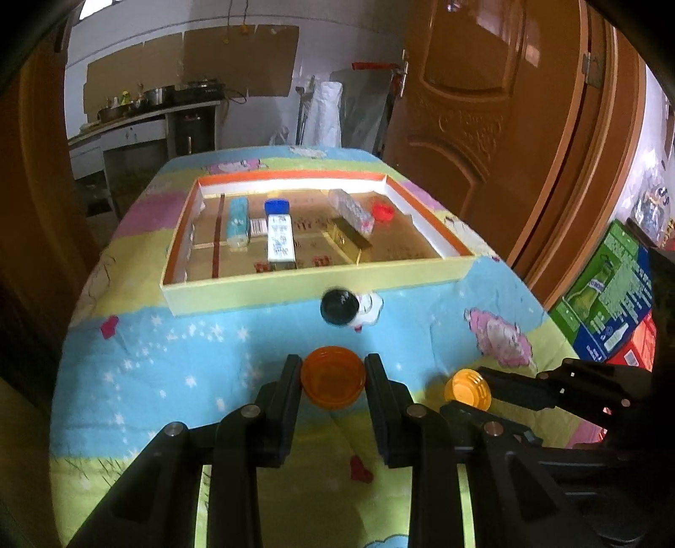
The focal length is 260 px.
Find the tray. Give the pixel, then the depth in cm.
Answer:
(270, 291), 19.2 cm

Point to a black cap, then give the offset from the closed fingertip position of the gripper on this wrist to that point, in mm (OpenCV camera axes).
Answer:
[338, 307], offset (3, -25, 66)

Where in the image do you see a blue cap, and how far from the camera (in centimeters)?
(276, 205), 28.7 centimeters

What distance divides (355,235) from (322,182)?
16.0 centimetres

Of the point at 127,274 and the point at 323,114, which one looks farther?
the point at 323,114

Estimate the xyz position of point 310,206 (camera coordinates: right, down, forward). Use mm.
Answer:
(-32, -115, 325)

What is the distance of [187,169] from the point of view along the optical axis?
419mm

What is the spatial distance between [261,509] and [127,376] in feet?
0.416

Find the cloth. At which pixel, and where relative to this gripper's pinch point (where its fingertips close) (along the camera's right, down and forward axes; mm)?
(203, 350), offset (-93, 5, 34)

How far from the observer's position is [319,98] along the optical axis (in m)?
1.122

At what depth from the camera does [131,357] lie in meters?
0.144

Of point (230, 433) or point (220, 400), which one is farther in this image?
point (220, 400)

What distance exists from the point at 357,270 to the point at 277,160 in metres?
0.395

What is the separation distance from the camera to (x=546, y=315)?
253 mm

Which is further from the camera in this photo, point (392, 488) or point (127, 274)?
point (127, 274)

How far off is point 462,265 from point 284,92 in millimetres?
2081

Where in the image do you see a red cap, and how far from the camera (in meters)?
(383,211), 0.324 meters

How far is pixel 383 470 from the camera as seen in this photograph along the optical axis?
0.414ft

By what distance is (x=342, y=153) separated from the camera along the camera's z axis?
0.584 m

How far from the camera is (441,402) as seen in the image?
161 millimetres

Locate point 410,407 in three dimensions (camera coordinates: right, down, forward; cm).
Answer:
(2.5, 3.8, 7.8)

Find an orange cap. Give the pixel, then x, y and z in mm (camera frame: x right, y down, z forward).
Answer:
(333,382), at (0, 40, 113)

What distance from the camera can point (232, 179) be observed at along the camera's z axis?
320mm
